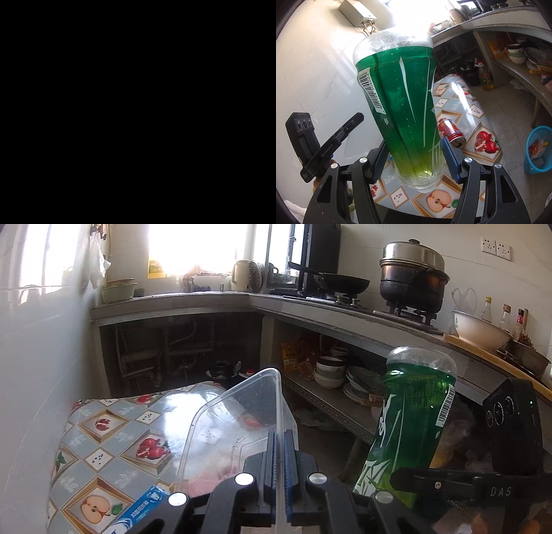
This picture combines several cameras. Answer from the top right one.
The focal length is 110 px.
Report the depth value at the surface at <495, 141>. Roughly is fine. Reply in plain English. 240 mm from the camera.
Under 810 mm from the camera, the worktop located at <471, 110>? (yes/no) yes
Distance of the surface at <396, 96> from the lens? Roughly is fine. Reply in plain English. It's 67 mm away.
